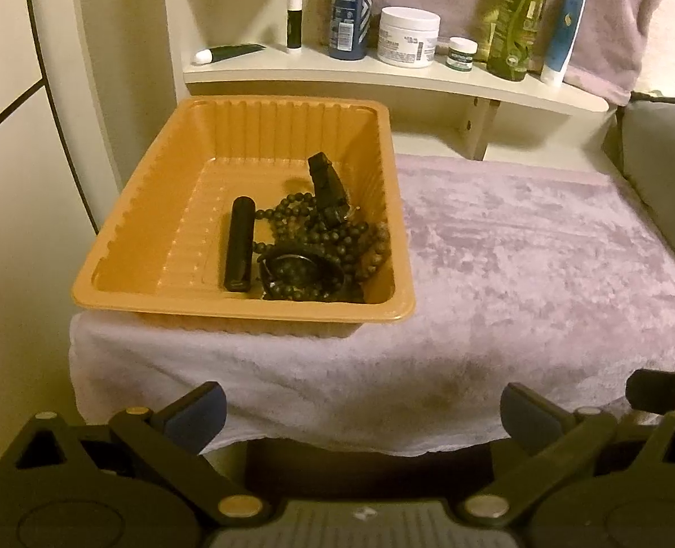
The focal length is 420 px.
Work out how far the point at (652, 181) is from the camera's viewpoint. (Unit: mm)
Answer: 419
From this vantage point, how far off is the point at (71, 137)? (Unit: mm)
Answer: 489
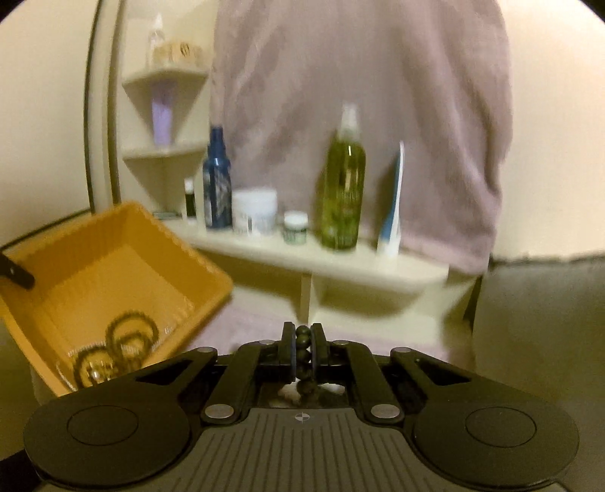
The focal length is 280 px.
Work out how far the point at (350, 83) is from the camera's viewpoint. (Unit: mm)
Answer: 305
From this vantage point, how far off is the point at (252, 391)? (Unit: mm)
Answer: 69
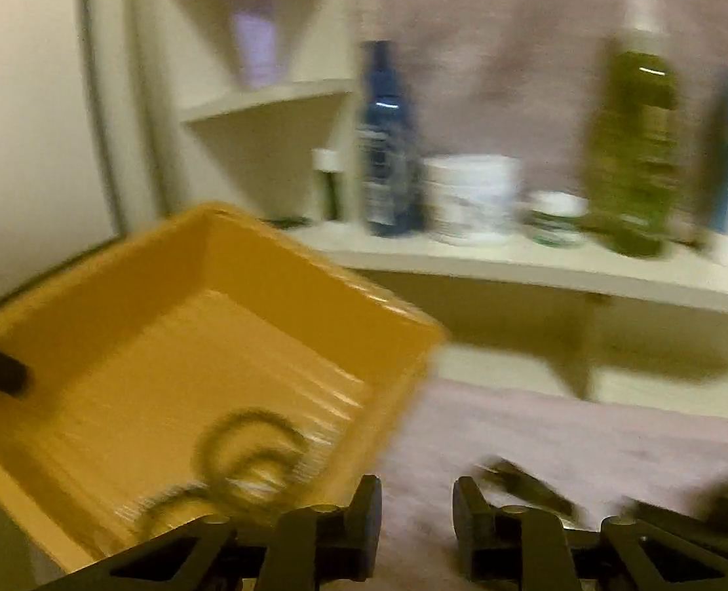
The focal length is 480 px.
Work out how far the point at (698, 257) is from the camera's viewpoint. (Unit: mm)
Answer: 283
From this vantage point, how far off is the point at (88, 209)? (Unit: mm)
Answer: 542
